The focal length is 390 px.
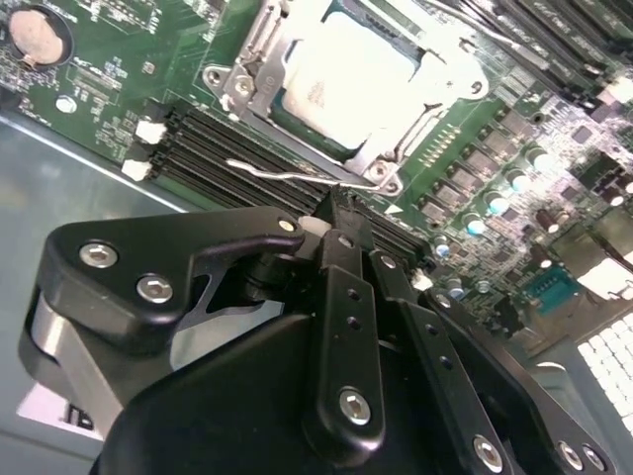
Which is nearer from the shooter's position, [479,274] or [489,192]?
[489,192]

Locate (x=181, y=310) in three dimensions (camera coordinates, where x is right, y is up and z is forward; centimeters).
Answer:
(-2.3, -1.3, 6.9)

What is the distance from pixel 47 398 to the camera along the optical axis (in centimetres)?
10.8

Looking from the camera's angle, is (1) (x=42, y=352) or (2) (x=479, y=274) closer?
(1) (x=42, y=352)

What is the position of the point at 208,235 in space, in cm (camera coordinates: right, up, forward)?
(-2.4, 0.0, 9.0)

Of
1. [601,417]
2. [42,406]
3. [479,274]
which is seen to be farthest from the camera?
[479,274]

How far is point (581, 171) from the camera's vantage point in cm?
18.0

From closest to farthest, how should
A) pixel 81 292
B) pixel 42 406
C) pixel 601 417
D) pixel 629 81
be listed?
pixel 81 292, pixel 42 406, pixel 629 81, pixel 601 417

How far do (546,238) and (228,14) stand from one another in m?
0.183

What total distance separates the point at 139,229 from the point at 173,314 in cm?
2.3

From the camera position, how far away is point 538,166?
6.74 inches

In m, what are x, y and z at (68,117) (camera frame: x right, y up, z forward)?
(-0.112, 0.054, 0.177)

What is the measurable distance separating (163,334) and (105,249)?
1.9 centimetres

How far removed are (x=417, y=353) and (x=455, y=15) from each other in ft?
0.422

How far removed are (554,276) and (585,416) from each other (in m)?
0.070

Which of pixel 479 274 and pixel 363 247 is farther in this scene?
pixel 479 274

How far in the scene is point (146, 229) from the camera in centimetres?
8.2

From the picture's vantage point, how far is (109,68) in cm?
16.4

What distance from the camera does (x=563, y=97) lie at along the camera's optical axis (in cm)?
15.8

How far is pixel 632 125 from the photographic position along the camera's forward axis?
0.167 m

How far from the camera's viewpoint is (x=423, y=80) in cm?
15.5

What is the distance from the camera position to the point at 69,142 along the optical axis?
0.183 m
